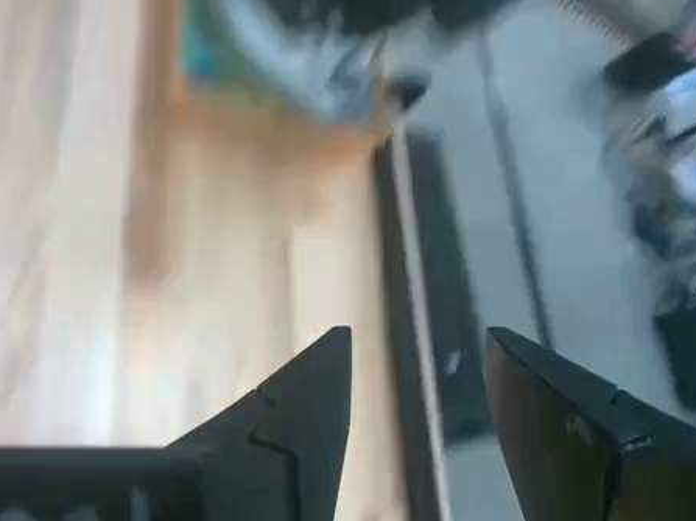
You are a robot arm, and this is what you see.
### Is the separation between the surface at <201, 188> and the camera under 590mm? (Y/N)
Y

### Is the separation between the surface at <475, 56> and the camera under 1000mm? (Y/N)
N

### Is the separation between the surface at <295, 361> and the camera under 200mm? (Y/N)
Y

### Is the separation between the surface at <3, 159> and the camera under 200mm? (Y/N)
N

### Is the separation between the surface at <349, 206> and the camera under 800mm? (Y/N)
Y

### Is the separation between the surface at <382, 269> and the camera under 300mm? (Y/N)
N

